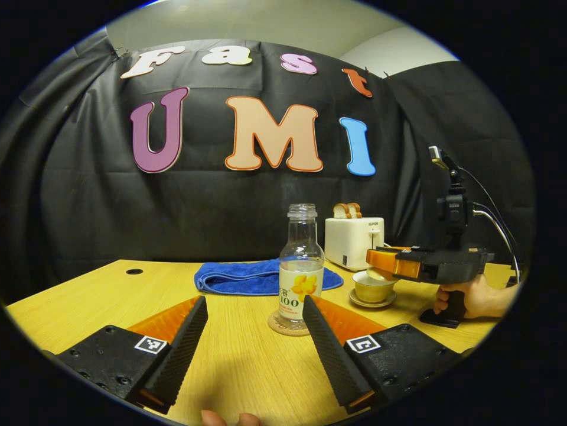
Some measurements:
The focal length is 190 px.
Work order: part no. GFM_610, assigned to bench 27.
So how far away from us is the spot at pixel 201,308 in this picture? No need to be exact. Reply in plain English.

Depth: 115 millimeters.

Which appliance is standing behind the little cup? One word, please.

Toaster

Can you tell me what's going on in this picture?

A gripper faces a table with a glass bottle, a blue towel, a small cup and a toaster, while a hand holds another gripper at the right and colourful letters hang on a black curtain behind.

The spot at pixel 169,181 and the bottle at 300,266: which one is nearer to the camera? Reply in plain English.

The bottle at 300,266 sits closer.

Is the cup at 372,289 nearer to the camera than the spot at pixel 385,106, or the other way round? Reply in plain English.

Looks like the cup at 372,289.

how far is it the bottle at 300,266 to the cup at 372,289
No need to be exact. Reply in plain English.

Close to 158 millimeters.

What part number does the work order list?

The work order lists part number GFM_610.

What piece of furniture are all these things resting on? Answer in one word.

Table

